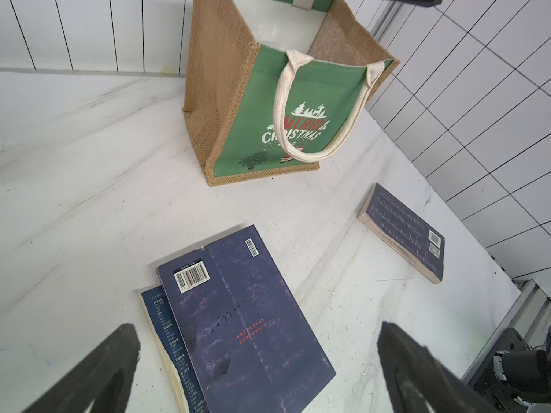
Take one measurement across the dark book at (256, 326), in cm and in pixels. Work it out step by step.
Physical size ~ 14.4 cm
Opposite edges: (189, 356), (299, 308)
Apparent size = sqrt((299 - 189)**2 + (356 - 308)**2) = 120 px
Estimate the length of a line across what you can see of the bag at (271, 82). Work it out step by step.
Physical size ~ 29.4 cm
Opposite edges: (186, 74), (374, 92)
Apparent size = sqrt((374 - 186)**2 + (92 - 74)**2) = 189 px
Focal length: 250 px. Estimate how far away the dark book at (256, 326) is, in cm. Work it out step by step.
Distance from the camera = focal length * physical size / apparent size = 250 * 14.4 / 120 = 30.0 cm
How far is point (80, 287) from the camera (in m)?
0.279
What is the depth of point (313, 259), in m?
0.406
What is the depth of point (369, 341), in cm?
36.4
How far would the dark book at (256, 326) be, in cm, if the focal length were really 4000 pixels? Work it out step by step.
Distance from the camera = focal length * physical size / apparent size = 4000 * 14.4 / 120 = 480.0 cm
